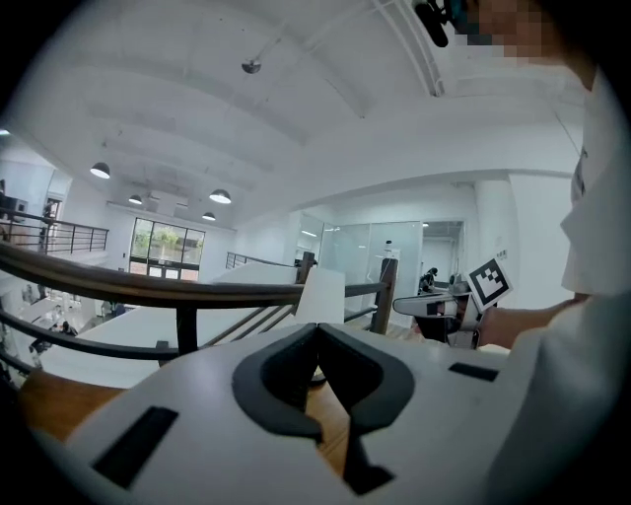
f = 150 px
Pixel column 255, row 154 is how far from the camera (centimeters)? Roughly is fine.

314 centimeters

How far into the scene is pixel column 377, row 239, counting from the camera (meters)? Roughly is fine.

3.45 meters

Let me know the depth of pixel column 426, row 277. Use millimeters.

3489 millimeters

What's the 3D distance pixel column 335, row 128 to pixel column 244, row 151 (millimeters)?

2274 millimeters

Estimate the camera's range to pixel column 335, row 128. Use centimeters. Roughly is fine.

219 centimeters

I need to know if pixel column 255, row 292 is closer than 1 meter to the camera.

Yep

